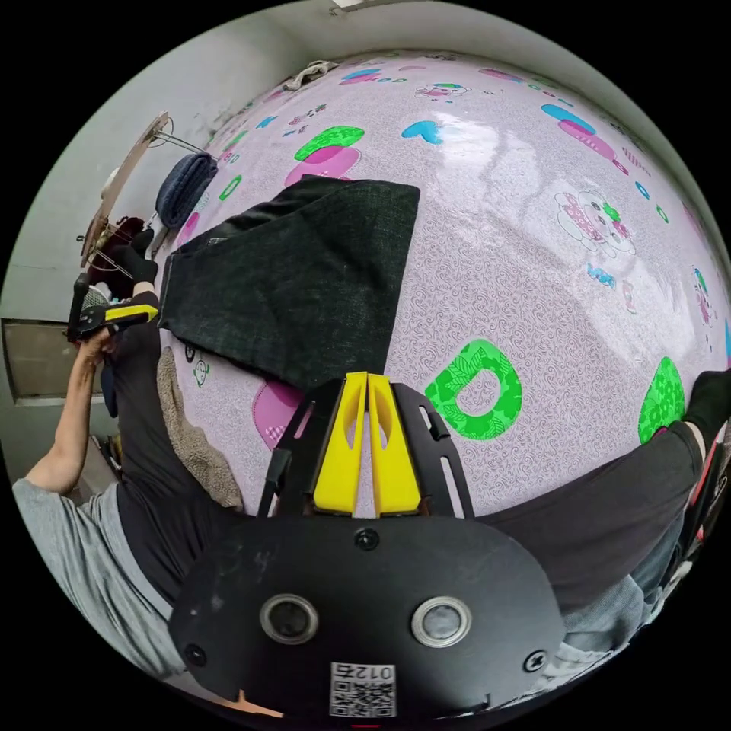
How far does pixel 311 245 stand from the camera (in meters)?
0.212

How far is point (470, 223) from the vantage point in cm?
17.7

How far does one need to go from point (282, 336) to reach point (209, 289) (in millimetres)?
209

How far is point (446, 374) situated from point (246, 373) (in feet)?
0.830

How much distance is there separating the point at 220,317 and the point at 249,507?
29.6 centimetres

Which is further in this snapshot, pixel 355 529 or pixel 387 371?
pixel 387 371

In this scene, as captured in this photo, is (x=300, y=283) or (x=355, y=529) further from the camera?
(x=300, y=283)

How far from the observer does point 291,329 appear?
8.24 inches

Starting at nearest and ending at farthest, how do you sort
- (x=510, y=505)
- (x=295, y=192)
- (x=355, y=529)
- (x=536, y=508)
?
(x=355, y=529) < (x=536, y=508) < (x=510, y=505) < (x=295, y=192)

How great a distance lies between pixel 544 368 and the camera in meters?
0.155

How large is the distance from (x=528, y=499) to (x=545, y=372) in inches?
4.93

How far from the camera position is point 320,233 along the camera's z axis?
20.4 cm

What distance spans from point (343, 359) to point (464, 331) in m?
0.111

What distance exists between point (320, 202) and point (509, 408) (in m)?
0.293

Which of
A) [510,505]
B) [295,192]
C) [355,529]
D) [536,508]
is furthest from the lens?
[295,192]

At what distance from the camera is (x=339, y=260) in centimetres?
19.3

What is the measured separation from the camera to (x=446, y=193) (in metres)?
0.183

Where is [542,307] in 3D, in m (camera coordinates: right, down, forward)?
(0.164, -0.062, 0.155)

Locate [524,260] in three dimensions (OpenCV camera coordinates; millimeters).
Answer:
(155, -112, 159)

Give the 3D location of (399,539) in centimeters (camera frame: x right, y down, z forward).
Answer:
(0.8, 4.1, 4.4)

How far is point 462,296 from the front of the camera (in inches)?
7.14

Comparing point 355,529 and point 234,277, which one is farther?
point 234,277

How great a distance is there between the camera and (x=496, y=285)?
6.70 inches
